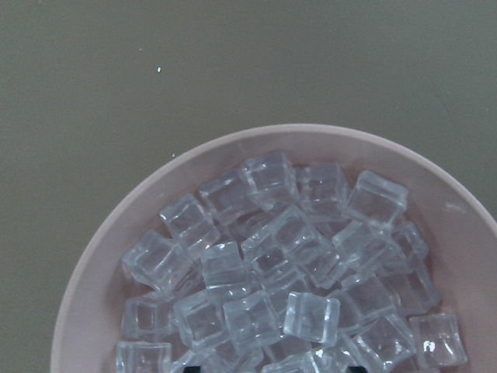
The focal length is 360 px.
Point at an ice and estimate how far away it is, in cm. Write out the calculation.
Pixel: (439, 345)
Opposite edges: (416, 345), (459, 336)
Size in pixels = sqrt((459 - 416)^2 + (345 - 336)^2) = 44 px
Real size: about 2.1 cm
Depth = focal length * real size / size in pixels = 360 * 2.1 / 44 = 17.2 cm
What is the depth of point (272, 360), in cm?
18.8
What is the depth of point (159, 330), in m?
0.186
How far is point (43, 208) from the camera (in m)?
0.242
